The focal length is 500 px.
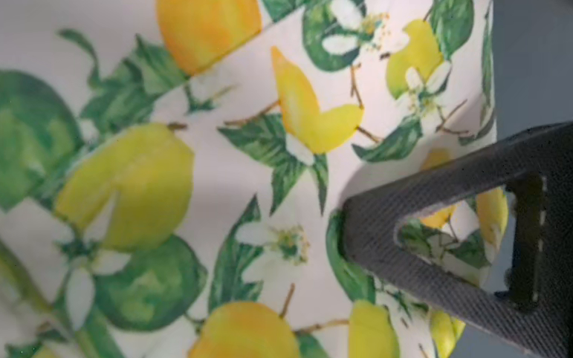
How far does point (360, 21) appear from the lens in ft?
0.427

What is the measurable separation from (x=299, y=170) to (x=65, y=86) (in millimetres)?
58

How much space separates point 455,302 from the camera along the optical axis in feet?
0.461

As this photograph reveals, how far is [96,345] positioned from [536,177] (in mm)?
126

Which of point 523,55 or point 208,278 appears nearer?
point 208,278

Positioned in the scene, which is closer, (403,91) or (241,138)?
(241,138)

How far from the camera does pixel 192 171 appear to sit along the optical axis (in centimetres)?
10.5

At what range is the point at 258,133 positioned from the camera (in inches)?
4.54

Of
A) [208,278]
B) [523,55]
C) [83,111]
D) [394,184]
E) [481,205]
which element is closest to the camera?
[83,111]

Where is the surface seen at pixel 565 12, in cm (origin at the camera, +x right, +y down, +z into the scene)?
(15.7, -8.7, 28.1)

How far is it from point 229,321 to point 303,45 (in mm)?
63

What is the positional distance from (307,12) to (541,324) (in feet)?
0.359

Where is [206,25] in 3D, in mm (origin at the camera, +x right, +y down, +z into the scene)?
(-16, -29, 103)

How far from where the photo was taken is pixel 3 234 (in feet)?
0.268

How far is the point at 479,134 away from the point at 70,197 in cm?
13.4

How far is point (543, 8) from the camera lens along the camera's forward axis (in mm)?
257

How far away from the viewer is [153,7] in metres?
0.095

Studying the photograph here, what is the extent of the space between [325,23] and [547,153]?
0.077m

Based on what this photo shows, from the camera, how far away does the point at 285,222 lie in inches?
4.88

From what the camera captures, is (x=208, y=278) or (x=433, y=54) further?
(x=433, y=54)

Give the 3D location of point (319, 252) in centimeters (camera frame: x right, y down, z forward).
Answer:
(0.9, 1.8, 13.2)

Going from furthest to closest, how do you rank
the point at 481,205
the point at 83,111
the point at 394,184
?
the point at 481,205, the point at 394,184, the point at 83,111

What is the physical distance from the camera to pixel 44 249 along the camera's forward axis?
0.086 metres
